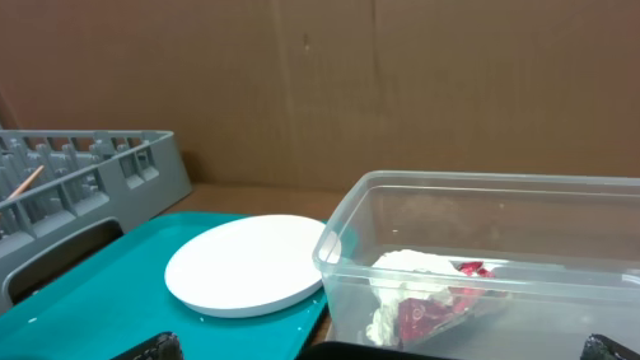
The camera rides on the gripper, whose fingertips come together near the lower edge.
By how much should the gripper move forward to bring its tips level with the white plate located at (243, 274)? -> Looks like 30.3 cm.
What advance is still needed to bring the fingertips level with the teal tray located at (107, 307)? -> Looks like 26.1 cm.
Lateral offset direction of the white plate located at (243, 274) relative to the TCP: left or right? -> Left!
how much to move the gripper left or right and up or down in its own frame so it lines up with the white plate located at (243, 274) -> It's 14.9 cm left and 18.4 cm down in the gripper's frame.
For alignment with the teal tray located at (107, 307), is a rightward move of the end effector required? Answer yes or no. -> No
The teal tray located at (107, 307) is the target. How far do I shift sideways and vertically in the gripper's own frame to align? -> In the end effector's frame, pointing the fingers straight at the teal tray located at (107, 307) calls for a shift of 27.8 cm left and 19.7 cm down.
